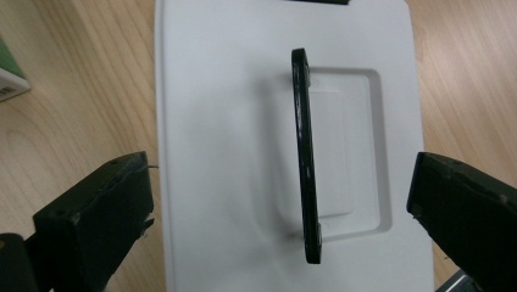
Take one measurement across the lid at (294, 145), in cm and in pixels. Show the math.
True span ≈ 17.5 cm
Edge pixels: (159, 145), (422, 145)
Span in pixels = 422 - 159 = 263 px
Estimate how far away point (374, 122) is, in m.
0.181
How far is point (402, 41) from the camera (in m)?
0.186
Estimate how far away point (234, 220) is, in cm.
15.2
